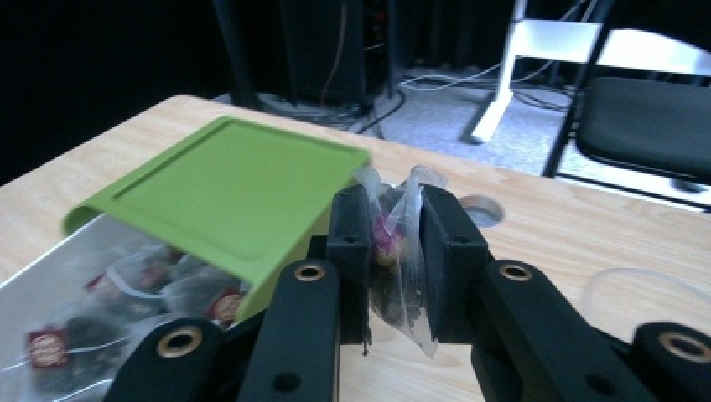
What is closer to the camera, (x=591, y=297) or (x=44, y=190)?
(x=591, y=297)

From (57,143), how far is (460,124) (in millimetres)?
1471

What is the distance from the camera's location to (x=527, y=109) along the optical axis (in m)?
1.716

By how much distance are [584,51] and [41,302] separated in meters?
1.828

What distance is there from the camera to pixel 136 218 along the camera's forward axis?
0.205 m

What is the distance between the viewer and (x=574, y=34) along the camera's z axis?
4.817 ft

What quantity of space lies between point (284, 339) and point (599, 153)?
0.898 m

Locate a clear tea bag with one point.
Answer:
(391,252)

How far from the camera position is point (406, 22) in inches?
69.27

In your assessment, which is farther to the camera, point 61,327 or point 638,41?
point 638,41

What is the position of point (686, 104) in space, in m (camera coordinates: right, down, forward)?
(0.767, -0.225, 0.834)

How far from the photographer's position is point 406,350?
0.887 feet

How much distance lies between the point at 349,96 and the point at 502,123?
0.699 metres

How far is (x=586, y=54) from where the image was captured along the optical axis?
1483 mm

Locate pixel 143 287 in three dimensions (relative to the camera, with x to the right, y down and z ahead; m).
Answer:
(-0.122, 0.049, 0.209)

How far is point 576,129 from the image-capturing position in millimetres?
824

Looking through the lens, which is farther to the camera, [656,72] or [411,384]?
[656,72]

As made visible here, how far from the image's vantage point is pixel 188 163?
0.253 metres
